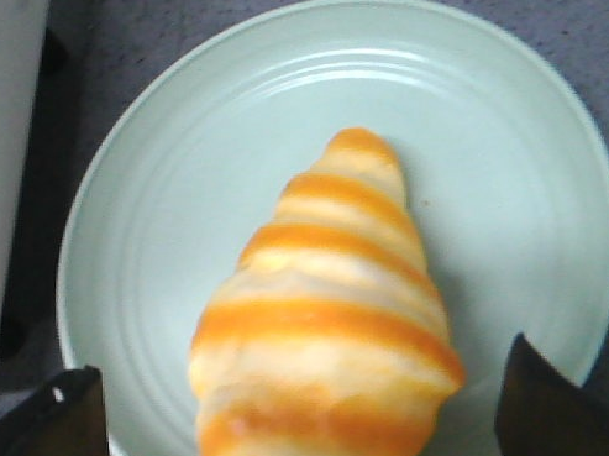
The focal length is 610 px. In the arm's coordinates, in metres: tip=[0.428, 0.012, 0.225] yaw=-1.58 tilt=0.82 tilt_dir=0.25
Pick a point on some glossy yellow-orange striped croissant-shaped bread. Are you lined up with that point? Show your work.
Glossy yellow-orange striped croissant-shaped bread: pixel (321, 356)
Going straight down, the gripper lands at: (352, 439)
Gap right in the picture ≈ -0.005 m
Gap up in the picture ≈ 0.020 m
Picture right, in the arm's axes = (cos(yaw), sin(yaw)) = (cos(-1.58), sin(-1.58)) = (-0.009, -1.000)
Picture up, in the arm's axes = (-sin(yaw), cos(yaw)) = (1.000, -0.009)
Move = gap right · picture right + gap up · picture up = -0.005 · (-0.009, -1.000) + 0.020 · (1.000, -0.009) = (0.020, 0.005) m
Target = tip + move = (0.428, 0.012) + (0.020, 0.005) = (0.448, 0.017) m
Distance to move = √(0.020² + 0.005²) = 0.021 m
Lined up (within 0.02 m)? 0.021 ≥ 0.02, so no
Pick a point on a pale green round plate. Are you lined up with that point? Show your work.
Pale green round plate: pixel (514, 134)
Going straight down, the gripper lands at: (352, 439)
Gap right in the picture ≈ 0.058 m
Gap up in the picture ≈ 0.110 m
Picture right, in the arm's axes = (cos(yaw), sin(yaw)) = (cos(-1.58), sin(-1.58)) = (-0.009, -1.000)
Picture up, in the arm's axes = (-sin(yaw), cos(yaw)) = (1.000, -0.009)
Move = gap right · picture right + gap up · picture up = 0.058 · (-0.009, -1.000) + 0.110 · (1.000, -0.009) = (0.109, -0.059) m
Target = tip + move = (0.428, 0.012) + (0.109, -0.059) = (0.537, -0.047) m
Distance to move = √(0.109² + (-0.059)²) = 0.124 m
Lined up (within 0.02 m)? 0.124 ≥ 0.02, so no
